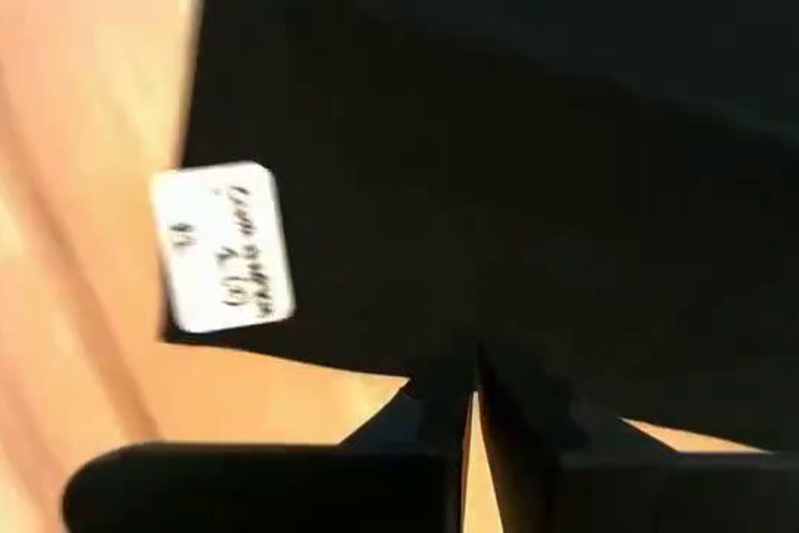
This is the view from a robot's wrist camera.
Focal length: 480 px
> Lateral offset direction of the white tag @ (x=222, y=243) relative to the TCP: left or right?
left
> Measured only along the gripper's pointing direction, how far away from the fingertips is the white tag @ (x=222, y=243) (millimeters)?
50
